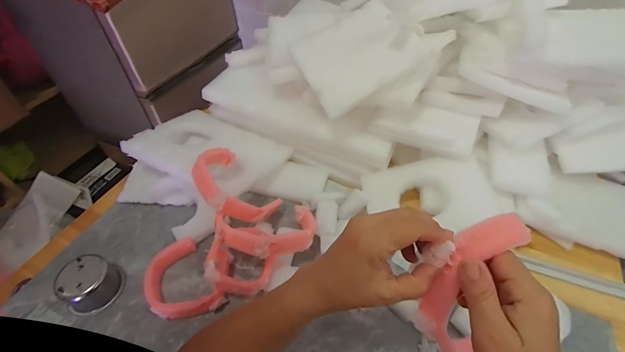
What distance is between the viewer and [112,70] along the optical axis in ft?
3.488

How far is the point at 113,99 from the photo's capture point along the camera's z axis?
45.08 inches

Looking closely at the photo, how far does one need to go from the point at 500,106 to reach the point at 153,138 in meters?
0.627

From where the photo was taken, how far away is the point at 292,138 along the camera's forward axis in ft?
2.051

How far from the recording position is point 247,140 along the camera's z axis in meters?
0.637

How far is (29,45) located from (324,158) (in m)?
1.025

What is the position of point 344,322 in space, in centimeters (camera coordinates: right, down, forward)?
(4.5, 20.6, 44.4)

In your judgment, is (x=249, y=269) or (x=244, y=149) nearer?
(x=249, y=269)

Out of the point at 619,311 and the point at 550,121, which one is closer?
the point at 619,311

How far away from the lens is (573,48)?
443mm

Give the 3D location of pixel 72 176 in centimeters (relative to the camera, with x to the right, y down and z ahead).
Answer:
(-93.8, 0.1, 123.0)

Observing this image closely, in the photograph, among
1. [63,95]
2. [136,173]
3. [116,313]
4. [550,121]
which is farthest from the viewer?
[63,95]

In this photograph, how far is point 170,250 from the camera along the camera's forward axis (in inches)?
18.99

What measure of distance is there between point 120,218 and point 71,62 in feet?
2.535

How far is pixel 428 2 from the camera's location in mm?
572

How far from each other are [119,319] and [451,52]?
74.8 cm

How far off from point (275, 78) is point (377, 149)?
0.240 m

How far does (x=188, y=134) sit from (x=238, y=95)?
0.131 m

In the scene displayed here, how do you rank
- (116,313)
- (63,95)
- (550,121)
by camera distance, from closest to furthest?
(116,313)
(550,121)
(63,95)

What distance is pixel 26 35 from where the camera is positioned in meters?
0.939

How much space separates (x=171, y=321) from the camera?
0.445 meters

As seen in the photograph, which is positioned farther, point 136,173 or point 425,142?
point 136,173

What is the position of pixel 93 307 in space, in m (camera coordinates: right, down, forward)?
(-0.318, 0.191, 0.457)
